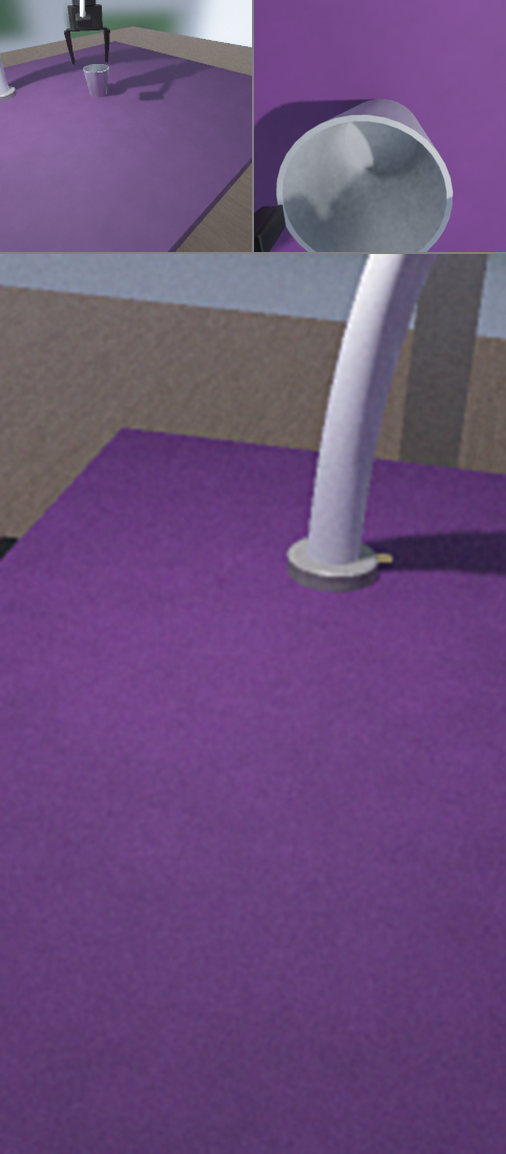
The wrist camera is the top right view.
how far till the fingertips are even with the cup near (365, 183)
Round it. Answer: 9 cm.
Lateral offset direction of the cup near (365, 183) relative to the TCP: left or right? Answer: Left.
